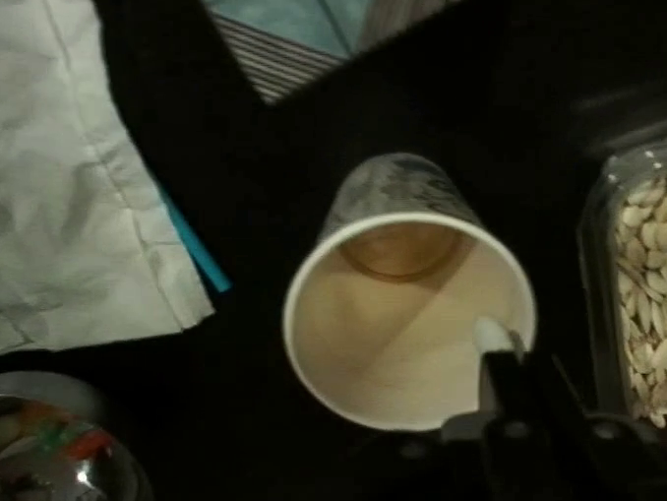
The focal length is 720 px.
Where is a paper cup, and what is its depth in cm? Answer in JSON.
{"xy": [405, 272], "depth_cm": 34.6}
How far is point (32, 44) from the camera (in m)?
0.30
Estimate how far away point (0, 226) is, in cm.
34.4
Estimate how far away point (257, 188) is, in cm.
34.2
